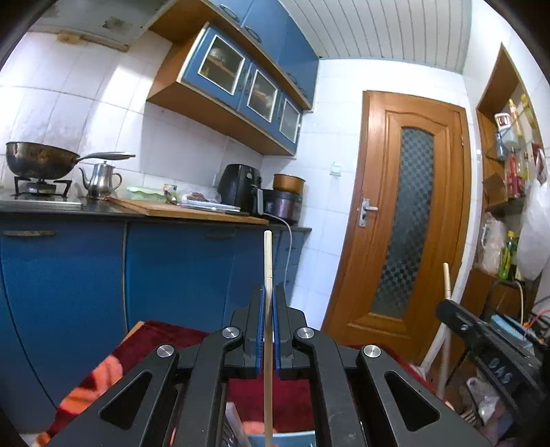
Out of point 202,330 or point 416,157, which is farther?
point 416,157

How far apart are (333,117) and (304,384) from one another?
167.2 cm

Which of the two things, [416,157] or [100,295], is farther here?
[416,157]

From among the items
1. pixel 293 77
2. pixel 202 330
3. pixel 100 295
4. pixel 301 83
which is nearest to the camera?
pixel 100 295

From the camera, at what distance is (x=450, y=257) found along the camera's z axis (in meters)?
1.001

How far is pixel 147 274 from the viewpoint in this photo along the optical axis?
0.543m

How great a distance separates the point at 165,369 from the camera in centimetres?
5.1

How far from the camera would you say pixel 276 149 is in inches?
58.06

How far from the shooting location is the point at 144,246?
0.520 m

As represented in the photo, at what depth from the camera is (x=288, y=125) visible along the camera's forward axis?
138.3 cm

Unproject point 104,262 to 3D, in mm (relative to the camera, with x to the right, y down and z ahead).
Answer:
(-424, 69, 419)

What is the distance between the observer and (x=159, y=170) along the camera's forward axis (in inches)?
38.46

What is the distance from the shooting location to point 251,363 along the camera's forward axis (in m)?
0.063

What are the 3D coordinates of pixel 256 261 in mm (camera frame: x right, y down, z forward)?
(-70, 131, 1043)

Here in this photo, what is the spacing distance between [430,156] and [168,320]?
1.685 m

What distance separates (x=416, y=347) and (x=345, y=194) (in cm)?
122.0

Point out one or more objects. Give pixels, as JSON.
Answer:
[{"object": "pale wooden chopstick", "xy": [267, 261]}, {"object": "wok", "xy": [38, 160]}]

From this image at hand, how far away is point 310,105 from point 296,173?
1.926 feet
